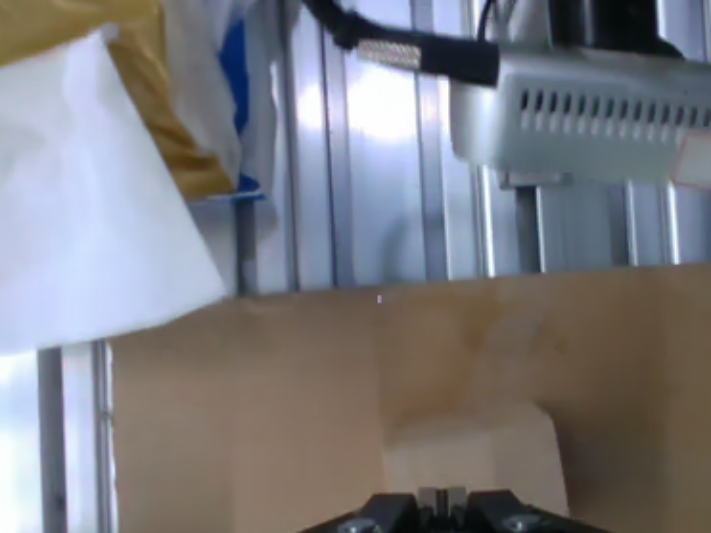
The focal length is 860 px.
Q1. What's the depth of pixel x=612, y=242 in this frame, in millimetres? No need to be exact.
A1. 353 mm

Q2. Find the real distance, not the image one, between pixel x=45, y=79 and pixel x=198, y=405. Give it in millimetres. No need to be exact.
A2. 139 mm

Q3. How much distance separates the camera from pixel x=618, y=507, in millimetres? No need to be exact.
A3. 341 mm

